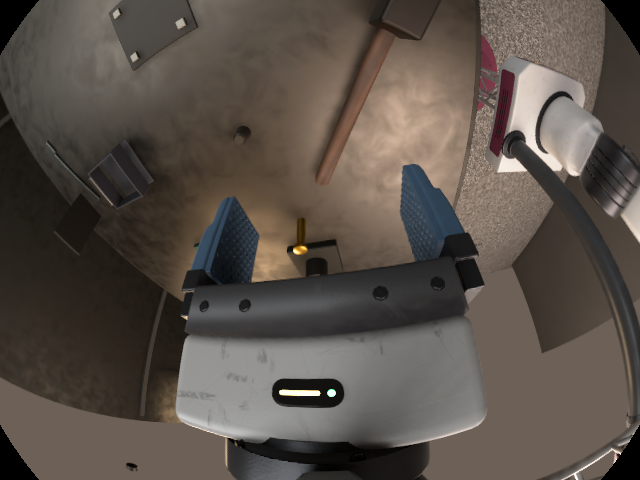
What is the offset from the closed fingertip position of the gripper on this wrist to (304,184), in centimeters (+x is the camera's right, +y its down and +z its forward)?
(-3.1, -8.7, 29.5)

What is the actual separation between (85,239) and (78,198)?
9.1cm

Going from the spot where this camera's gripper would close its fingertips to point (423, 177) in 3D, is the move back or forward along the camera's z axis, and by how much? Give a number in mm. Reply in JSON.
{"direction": "back", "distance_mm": 32}

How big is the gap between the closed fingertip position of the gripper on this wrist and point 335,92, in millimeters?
254

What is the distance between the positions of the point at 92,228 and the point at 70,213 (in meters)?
0.068

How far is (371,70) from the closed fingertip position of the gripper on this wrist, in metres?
0.242

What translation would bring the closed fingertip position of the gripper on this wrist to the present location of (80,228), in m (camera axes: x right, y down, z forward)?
(-0.505, -0.003, 0.142)

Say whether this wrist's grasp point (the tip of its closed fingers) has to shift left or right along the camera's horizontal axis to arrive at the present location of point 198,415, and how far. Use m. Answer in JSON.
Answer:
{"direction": "left", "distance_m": 0.038}

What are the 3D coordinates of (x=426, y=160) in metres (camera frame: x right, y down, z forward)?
(0.205, -0.153, 0.376)

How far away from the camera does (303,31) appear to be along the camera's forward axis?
20.7 cm

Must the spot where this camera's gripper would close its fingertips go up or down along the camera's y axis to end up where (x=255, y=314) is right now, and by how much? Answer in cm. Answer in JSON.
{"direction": "down", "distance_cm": 4.5}

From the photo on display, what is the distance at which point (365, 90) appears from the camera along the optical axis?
0.849 feet

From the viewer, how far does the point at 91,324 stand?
30.53 inches

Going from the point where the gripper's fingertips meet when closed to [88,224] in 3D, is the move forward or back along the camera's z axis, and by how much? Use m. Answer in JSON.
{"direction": "forward", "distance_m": 0.165}

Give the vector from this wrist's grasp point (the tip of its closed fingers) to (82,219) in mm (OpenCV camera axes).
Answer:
(-507, -22, 148)

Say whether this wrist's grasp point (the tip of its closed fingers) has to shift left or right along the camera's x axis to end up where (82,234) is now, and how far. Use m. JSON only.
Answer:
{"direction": "left", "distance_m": 0.502}

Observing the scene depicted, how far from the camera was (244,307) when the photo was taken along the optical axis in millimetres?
68

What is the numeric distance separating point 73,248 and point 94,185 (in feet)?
0.507

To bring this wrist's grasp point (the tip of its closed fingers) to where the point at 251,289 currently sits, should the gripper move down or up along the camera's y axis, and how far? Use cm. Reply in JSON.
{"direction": "down", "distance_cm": 3.8}

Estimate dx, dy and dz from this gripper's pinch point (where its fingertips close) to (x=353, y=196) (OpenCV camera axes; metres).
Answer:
(0.068, -0.068, 0.321)
